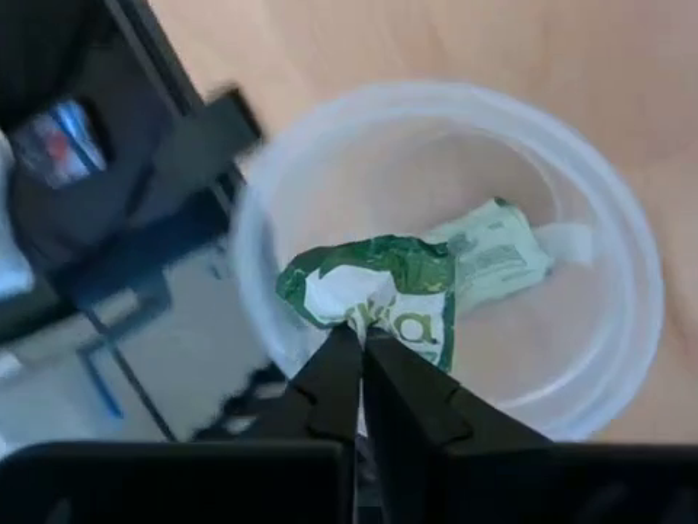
the surface at (x=646, y=124) depth = 13 cm.
the surface at (x=643, y=318) distance from lens = 15 cm.
the surface at (x=359, y=95) depth from viewpoint = 16 cm.
